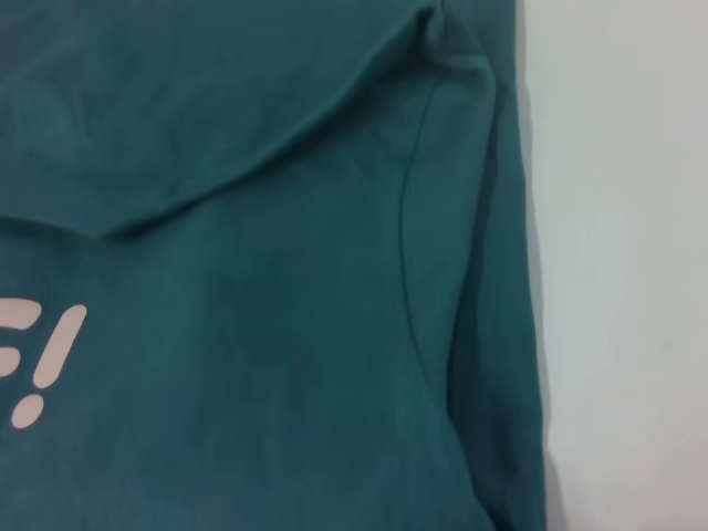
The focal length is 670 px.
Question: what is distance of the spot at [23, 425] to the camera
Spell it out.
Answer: ten inches

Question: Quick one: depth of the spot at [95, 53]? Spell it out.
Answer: thirteen inches

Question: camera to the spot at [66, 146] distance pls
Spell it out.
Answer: twelve inches

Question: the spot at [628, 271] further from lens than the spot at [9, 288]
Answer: no

